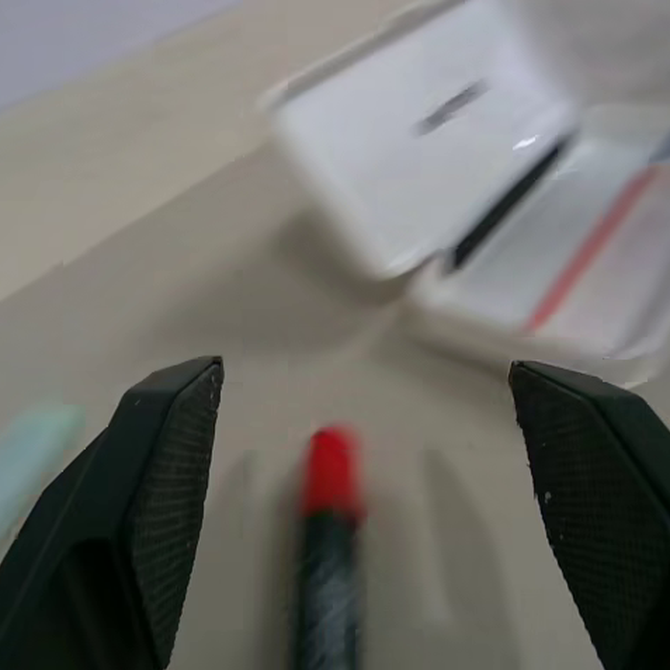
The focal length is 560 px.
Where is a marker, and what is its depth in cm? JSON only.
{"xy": [330, 499], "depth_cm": 17.8}
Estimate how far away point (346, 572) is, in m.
0.161
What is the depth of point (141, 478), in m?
0.064
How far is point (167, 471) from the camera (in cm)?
7.1
